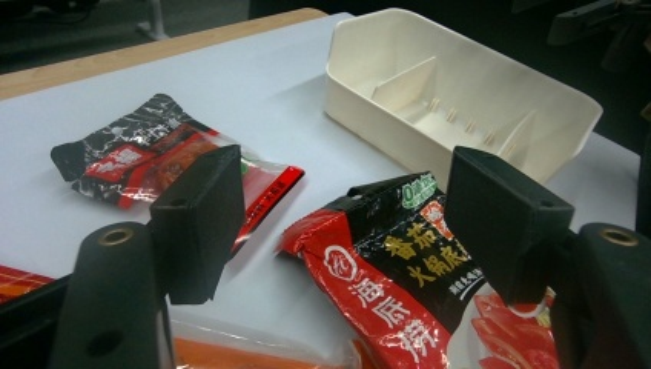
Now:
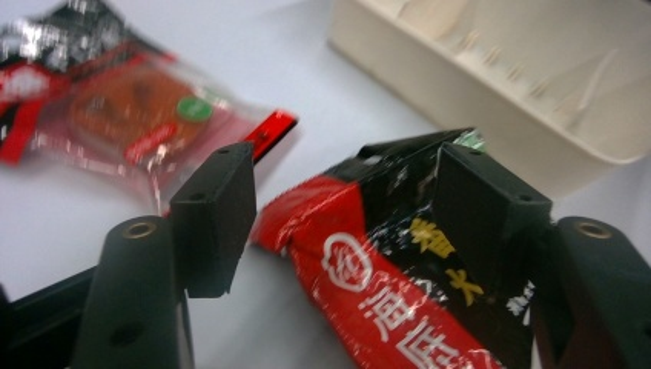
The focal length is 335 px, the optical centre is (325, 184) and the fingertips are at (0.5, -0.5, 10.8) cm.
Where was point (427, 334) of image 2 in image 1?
[391, 303]
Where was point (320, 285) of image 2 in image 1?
[322, 275]
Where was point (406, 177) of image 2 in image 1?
[379, 207]
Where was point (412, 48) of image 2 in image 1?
[382, 117]
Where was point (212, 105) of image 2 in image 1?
[246, 164]
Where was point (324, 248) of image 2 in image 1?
[324, 254]
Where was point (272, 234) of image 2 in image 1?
[291, 243]
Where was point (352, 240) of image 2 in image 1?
[343, 250]
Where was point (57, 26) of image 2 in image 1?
[143, 117]
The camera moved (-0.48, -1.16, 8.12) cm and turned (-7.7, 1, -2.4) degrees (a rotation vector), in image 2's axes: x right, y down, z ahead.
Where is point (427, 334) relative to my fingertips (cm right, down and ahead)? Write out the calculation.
Same point in image 1: (391, 303)
Lens distortion: small
With the camera's turn undone = (391, 303) rotated by (7.7, -1, 2.4) degrees = (379, 256)
Parallax in y = 256 - 334 = -78 px
Pixels from centre = 256 - 184 = 72 px
Depth = (focal length * move down - pixels from centre * move ahead) / parallax = (335 * (-1.16) - 72 * 8.12) / (-78) = (-388.6 - 584.64) / (-78) = -973.24 / (-78) = 12.5 cm
Right of the camera = (x - centre x) * depth / focal length = (427 - 325) * 12.5 / 335 = 3.8 cm
Down from the camera = (y - centre y) * depth / focal length = (334 - 184) * 12.5 / 335 = 5.6 cm
From the fingertips = (right, down, depth) - fingertips = (3.8, 5.6, 12.5) - (0.5, -0.5, 10.8) = (3.3, 6.1, 1.7) cm
Between the fingers? no
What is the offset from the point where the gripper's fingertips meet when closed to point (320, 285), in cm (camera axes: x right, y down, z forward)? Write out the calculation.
Same point in image 1: (322, 275)
Lens distortion: small
With the camera's turn undone = (322, 275) rotated by (7.7, -1, 2.4) degrees = (314, 228)
Parallax in y = 228 - 285 = -57 px
Pixels from centre = 228 - 184 = 44 px
Depth = (focal length * move down - pixels from centre * move ahead) / parallax = (335 * (-1.16) - 44 * 8.12) / (-57) = (-388.6 - 357.28) / (-57) = -745.88 / (-57) = 13.1 cm
Right of the camera = (x - centre x) * depth / focal length = (320 - 325) * 13.1 / 335 = -0.2 cm
Down from the camera = (y - centre y) * depth / focal length = (285 - 184) * 13.1 / 335 = 3.9 cm
From the fingertips = (right, down, depth) - fingertips = (-0.2, 3.9, 13.1) - (0.5, -0.5, 10.8) = (-0.7, 4.4, 2.3) cm
Between the fingers? no
